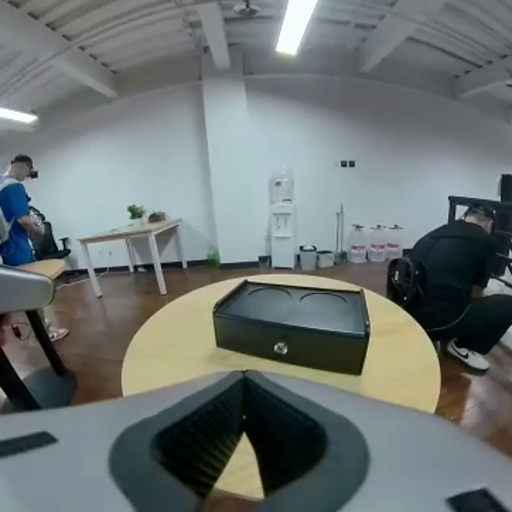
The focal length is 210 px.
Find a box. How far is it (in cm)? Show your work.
Pixel: (292, 324)
Opposite edges: (214, 319), (368, 333)
Size in pixels = sqrt((368 - 214)^2 + (333 - 319)^2) = 155 px
Actual size ≈ 22.8 cm
Distance from the camera = focal length * actual size / size in pixels = 210 * 22.8 / 155 = 30.9 cm
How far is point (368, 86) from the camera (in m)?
2.146
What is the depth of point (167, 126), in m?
2.515
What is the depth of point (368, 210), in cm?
270.2
